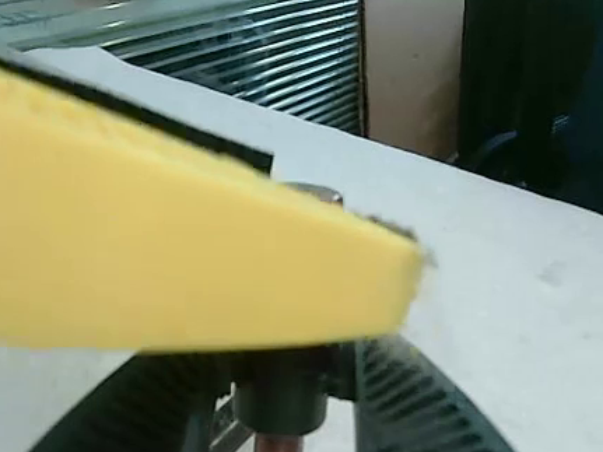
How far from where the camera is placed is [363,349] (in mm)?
116

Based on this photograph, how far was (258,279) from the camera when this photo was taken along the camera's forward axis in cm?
8.6

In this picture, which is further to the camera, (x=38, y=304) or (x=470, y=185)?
(x=470, y=185)

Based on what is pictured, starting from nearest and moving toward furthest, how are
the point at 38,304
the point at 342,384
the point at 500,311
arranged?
the point at 38,304 < the point at 342,384 < the point at 500,311

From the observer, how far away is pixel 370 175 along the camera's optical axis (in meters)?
0.514

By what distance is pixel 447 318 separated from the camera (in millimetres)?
365

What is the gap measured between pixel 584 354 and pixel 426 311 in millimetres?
87

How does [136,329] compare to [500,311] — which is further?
[500,311]

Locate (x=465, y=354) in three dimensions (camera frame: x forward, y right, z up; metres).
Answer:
(0.340, 0.088, -0.069)

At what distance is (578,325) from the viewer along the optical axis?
364 mm

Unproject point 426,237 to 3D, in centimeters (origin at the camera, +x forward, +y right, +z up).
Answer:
(43.6, 8.6, -0.8)

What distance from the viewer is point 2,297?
0.225ft

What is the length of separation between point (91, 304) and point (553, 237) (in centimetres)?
41.8

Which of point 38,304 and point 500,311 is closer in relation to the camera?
point 38,304

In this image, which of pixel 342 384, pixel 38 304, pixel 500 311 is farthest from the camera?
pixel 500 311

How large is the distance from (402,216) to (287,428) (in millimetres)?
344

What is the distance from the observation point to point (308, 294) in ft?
0.297

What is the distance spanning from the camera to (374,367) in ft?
0.362

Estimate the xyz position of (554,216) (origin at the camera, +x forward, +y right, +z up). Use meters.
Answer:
(0.466, 0.188, 0.007)

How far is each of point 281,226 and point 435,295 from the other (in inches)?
12.25

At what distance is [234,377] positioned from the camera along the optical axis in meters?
0.129

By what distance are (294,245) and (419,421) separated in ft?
0.109
